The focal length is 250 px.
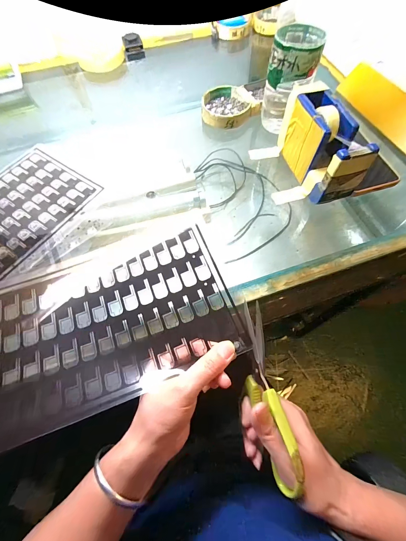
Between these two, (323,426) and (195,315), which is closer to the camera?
(195,315)

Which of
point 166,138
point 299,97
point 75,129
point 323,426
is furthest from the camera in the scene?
point 323,426

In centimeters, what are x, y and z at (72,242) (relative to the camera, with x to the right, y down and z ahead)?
(-16.5, -3.5, 31.3)

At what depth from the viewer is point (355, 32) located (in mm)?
442

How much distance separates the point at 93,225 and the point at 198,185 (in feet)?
1.07

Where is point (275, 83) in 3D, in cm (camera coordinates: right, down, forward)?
(9.9, -25.5, 33.7)

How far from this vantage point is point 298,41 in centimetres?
33.8

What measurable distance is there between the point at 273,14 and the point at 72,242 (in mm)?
669

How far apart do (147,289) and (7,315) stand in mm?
142

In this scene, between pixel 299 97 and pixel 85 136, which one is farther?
pixel 85 136

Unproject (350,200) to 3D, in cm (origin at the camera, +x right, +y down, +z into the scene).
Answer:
(32.5, -15.3, 54.3)

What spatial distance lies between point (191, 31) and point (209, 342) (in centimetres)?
70.6

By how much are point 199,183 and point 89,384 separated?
48.8cm

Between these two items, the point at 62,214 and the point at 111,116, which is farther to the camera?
the point at 111,116

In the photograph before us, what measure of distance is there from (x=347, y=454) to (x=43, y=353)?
1.04m

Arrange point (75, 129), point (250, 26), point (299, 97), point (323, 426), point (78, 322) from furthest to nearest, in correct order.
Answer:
point (323, 426)
point (75, 129)
point (250, 26)
point (299, 97)
point (78, 322)

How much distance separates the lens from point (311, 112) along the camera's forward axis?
0.29 meters

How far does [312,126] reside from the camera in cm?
29.1

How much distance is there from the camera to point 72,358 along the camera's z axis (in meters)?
0.23

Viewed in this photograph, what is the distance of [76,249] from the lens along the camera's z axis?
0.31 meters

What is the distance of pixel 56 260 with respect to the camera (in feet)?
0.99

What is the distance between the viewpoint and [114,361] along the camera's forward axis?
23.4cm

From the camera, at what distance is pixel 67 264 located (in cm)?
29.8
